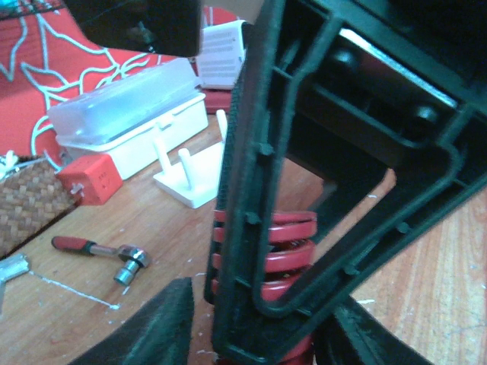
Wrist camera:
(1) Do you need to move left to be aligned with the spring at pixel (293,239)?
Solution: No
